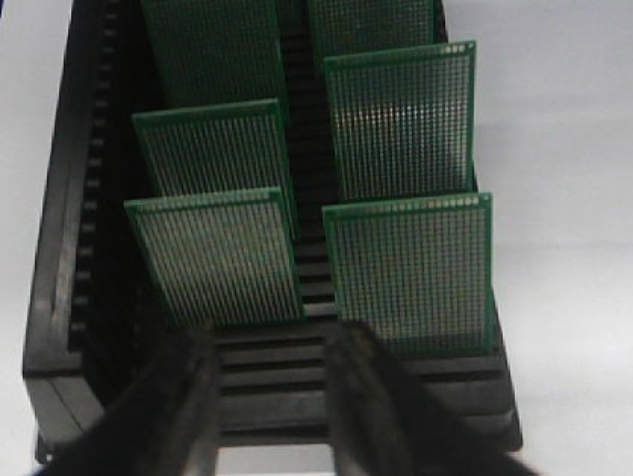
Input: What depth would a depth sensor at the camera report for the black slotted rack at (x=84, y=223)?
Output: around 26.9 cm
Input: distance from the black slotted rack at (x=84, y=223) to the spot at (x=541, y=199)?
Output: around 22.8 cm
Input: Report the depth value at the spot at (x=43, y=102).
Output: around 40.3 cm
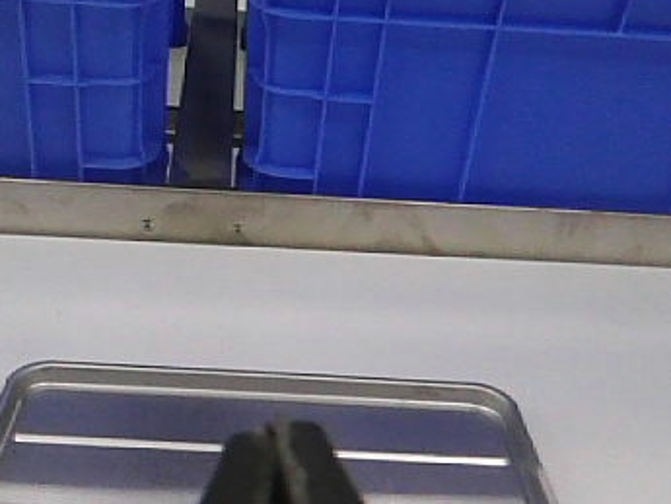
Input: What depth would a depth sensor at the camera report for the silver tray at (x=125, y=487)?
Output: around 38.7 cm
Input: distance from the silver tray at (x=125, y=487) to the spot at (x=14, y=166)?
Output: around 26.6 cm
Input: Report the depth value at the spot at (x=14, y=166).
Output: around 57.7 cm
